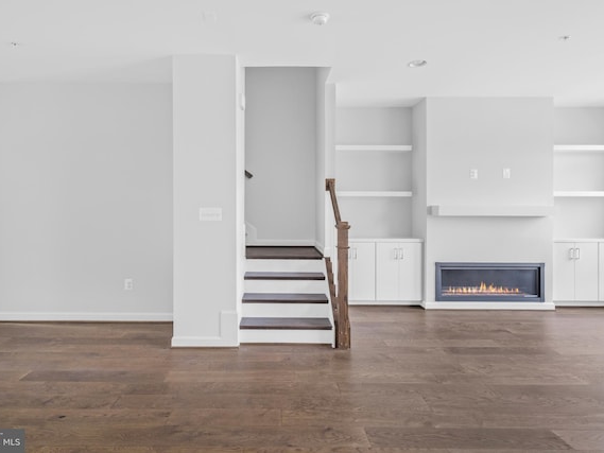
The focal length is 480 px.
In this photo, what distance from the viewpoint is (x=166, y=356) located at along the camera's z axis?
12.8ft

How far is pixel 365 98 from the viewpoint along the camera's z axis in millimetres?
5969

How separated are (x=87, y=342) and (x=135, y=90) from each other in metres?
2.64

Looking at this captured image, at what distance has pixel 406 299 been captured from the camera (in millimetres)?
6142

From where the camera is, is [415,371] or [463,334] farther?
[463,334]

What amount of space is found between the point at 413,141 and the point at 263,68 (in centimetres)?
229

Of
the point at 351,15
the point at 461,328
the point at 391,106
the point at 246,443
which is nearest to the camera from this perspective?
the point at 246,443

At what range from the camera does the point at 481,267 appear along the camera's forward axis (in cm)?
602

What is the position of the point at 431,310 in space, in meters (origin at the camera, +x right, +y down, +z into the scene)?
(1.58, 1.03, 5.91)

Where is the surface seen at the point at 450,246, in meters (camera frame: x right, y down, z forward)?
(1.86, 0.25, 6.06)

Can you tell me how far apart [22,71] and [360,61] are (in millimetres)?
3322

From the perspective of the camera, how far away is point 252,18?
3.44m

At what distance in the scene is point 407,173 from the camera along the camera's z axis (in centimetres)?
662

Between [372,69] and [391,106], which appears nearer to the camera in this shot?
[372,69]

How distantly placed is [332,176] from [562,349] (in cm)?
272

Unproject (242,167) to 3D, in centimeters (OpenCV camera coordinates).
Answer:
(-60, -60, 486)

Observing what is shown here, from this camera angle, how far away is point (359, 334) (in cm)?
466

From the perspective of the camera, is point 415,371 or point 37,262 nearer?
point 415,371

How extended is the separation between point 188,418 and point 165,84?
3.66 meters

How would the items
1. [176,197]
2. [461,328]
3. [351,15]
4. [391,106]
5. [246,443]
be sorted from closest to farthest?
1. [246,443]
2. [351,15]
3. [176,197]
4. [461,328]
5. [391,106]

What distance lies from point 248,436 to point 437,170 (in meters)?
4.39

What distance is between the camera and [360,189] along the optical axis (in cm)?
659

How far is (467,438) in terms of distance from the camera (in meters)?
2.53
